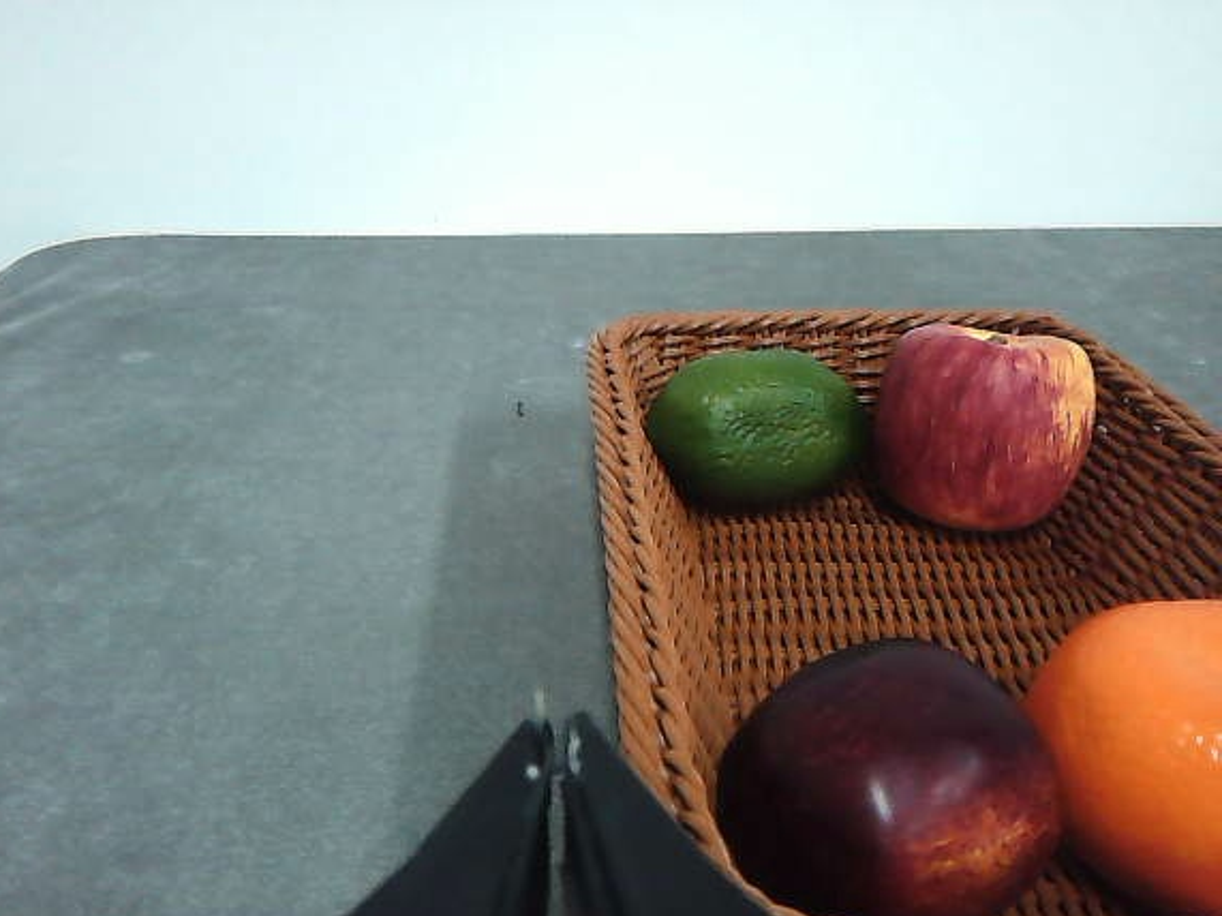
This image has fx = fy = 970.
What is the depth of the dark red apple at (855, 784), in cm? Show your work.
True span ≈ 6.7 cm
Edges: (718, 784), (1056, 784)
Span in pixels = 1056 - 718 = 338 px
Depth = focal length × true span / span in pixels = 970 × 6.7 / 338 = 19.2 cm
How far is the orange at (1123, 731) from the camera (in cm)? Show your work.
True span ≈ 6.4 cm
Edges: (1123, 606), (1123, 891)
Span in pixels = 891 - 606 = 285 px
Depth = focal length × true span / span in pixels = 970 × 6.4 / 285 = 21.8 cm
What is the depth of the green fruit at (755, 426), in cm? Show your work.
True span ≈ 5.4 cm
Edges: (751, 352), (760, 502)
Span in pixels = √((760 - 751)² + (502 - 352)²) = 150 px
Depth = focal length × true span / span in pixels = 970 × 5.4 / 150 = 34.9 cm
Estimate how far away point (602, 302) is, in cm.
60.5
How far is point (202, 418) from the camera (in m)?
0.467
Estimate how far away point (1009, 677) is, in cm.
29.3
